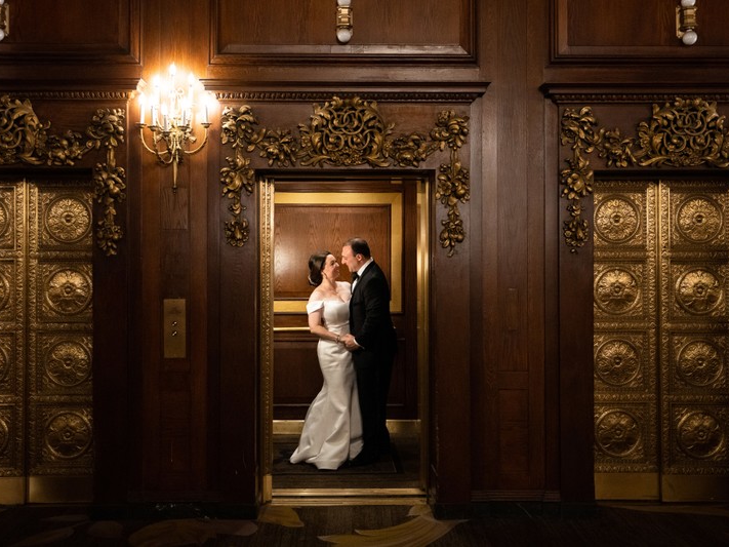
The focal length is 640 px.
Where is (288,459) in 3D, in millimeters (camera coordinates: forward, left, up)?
(5578, 669, -1633)

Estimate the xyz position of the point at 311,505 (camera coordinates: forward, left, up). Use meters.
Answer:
(4.46, 0.38, -1.63)

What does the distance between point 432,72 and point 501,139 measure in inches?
25.7

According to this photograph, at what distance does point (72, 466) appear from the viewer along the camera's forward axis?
4.47 m

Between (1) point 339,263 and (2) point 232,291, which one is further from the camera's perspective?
(1) point 339,263

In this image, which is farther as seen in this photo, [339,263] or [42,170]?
[339,263]

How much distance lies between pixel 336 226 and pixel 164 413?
116 inches

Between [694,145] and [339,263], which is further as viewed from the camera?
[339,263]

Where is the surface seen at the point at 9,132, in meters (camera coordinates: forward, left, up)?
(4.18, 2.37, 0.94)

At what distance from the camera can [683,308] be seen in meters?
4.66

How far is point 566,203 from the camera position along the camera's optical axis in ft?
14.3

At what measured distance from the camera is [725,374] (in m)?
4.65

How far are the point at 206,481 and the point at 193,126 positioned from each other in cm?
240

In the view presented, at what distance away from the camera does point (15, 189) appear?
443 cm

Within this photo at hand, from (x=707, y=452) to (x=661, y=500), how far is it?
0.49 meters

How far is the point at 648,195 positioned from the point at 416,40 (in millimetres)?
1986

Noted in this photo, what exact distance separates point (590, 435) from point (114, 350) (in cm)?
327

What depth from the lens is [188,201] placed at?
425 centimetres

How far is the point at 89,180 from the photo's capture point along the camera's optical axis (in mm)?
4411

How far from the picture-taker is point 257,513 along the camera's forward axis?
4.28 m

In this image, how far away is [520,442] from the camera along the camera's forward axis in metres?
4.36
